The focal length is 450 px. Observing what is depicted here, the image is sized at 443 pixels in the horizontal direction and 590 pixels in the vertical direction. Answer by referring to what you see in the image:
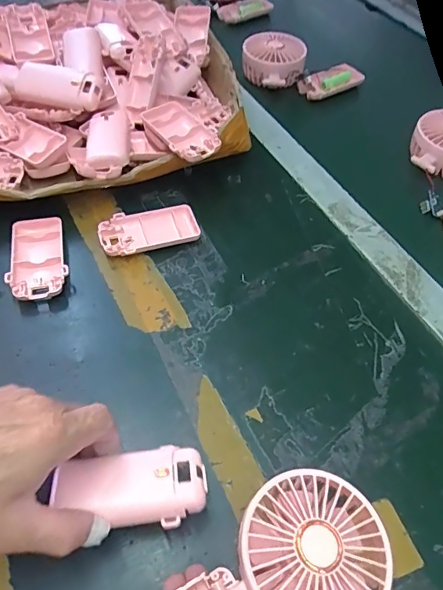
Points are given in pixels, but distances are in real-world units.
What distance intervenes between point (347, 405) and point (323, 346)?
5.6 centimetres

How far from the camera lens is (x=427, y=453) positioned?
0.340m

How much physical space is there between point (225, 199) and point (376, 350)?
0.754 ft

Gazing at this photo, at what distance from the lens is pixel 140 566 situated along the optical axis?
287mm

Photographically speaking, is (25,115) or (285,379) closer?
(285,379)

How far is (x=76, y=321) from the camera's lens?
39.3cm

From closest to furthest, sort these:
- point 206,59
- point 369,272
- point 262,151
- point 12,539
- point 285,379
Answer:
point 12,539
point 285,379
point 369,272
point 262,151
point 206,59

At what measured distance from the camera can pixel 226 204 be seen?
49.4 cm

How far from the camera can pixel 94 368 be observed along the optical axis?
14.54 inches

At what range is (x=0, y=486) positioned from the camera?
22.1cm

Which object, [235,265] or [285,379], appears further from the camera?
[235,265]

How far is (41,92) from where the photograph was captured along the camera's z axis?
1.661 feet

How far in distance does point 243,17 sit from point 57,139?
0.495 metres

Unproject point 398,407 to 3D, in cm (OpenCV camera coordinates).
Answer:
(14.1, 9.0, 36.0)

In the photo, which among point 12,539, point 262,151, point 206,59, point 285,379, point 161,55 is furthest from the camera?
point 206,59

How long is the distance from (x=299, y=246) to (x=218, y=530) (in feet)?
0.889

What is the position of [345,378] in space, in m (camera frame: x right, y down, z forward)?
(0.103, 0.069, 0.373)

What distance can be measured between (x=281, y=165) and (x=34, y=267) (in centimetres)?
30.1

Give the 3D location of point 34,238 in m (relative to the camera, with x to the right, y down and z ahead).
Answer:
(-0.182, -0.055, 0.441)

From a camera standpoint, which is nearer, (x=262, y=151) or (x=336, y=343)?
(x=336, y=343)

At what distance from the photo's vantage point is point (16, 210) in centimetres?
45.2

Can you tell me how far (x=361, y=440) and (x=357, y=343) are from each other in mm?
86

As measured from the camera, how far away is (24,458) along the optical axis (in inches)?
8.96
